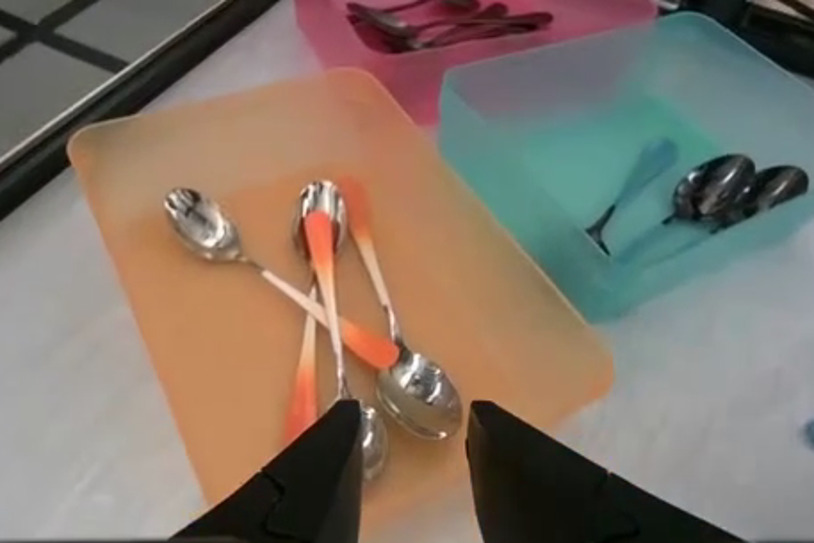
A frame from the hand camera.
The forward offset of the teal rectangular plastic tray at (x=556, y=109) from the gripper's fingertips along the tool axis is 38.2 centimeters.
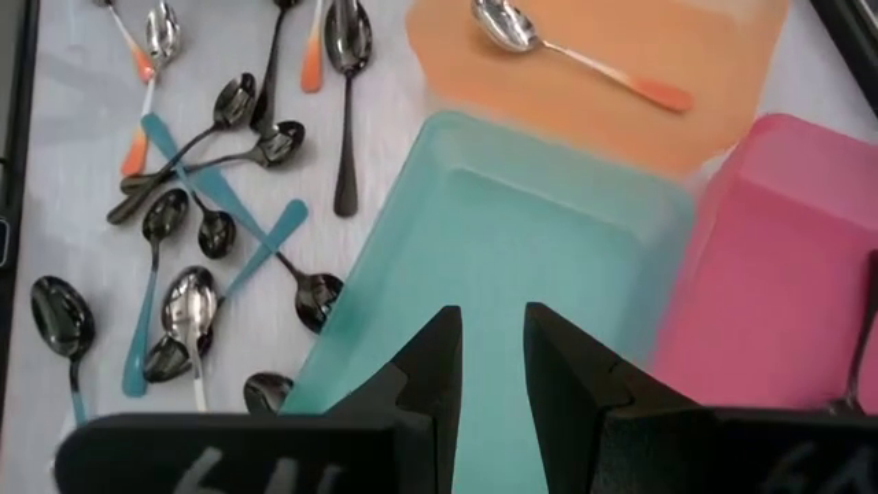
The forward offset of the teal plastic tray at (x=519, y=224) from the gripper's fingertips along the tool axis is 23.9 centimeters.
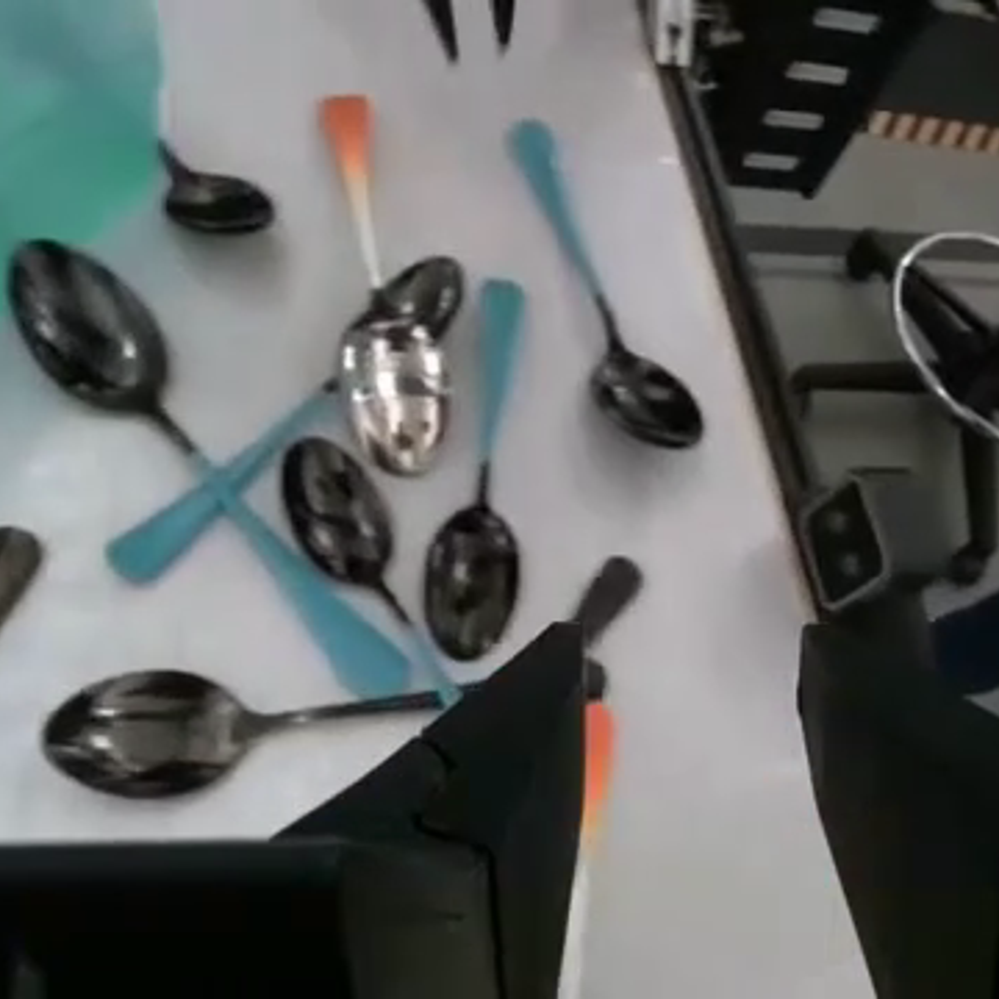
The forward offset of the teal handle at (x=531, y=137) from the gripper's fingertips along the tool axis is 37.6 centimeters.
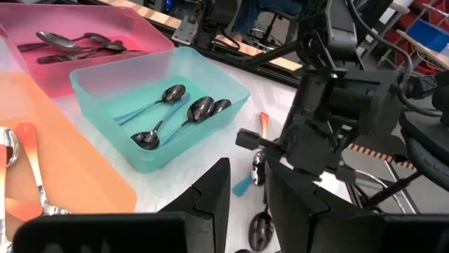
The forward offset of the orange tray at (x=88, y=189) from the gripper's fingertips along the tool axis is 14.3 centimeters.
